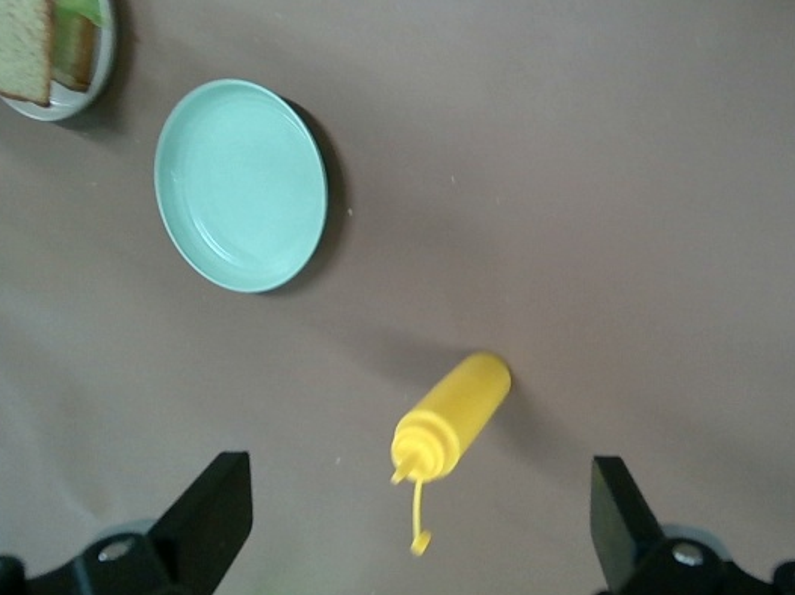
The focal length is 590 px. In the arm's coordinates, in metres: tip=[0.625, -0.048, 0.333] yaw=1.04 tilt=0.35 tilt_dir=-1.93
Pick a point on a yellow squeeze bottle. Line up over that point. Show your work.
Yellow squeeze bottle: pixel (442, 426)
Going straight down, the gripper lands at: (586, 261)
Gap right in the image ≈ -0.073 m
Gap up in the image ≈ -0.091 m
Image right, in the arm's axes = (cos(yaw), sin(yaw)) = (cos(1.04), sin(1.04)) = (0.506, 0.862)
Image up, in the arm's axes = (-sin(yaw), cos(yaw)) = (-0.862, 0.506)
Move = gap right · image right + gap up · image up = -0.073 · (0.506, 0.862) + (-0.091) · (-0.862, 0.506) = (0.042, -0.109) m
Target = tip + move = (0.625, -0.048) + (0.042, -0.109) = (0.667, -0.157) m
Distance to move = √(0.042² + (-0.109)²) = 0.117 m
Lined up before the move (within 0.02 m)? 0.117 ≥ 0.02, so no
